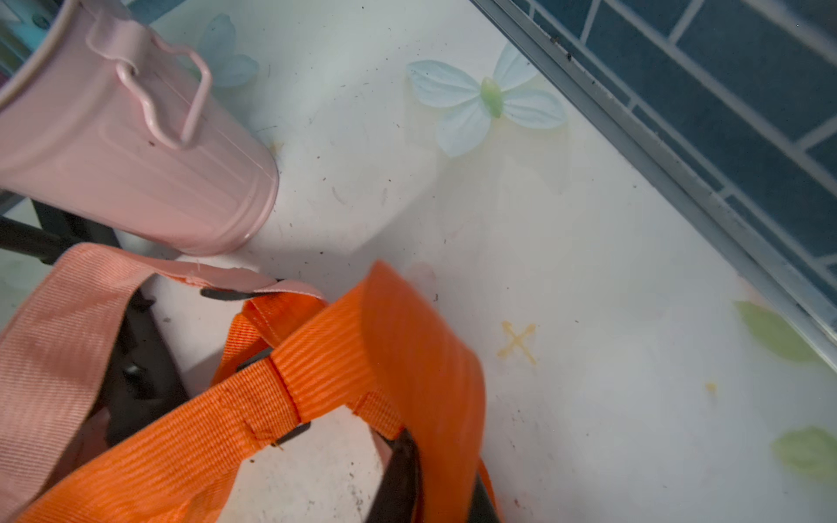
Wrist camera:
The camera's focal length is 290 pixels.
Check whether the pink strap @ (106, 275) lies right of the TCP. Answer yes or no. no
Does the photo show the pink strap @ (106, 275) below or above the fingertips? In the photo, the pink strap @ (106, 275) is above the fingertips.
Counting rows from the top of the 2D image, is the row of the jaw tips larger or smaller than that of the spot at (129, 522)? The row number is smaller for the jaw tips.
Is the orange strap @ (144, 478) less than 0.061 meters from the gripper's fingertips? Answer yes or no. no
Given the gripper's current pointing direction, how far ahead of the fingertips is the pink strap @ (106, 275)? Around 79 millimeters forward.
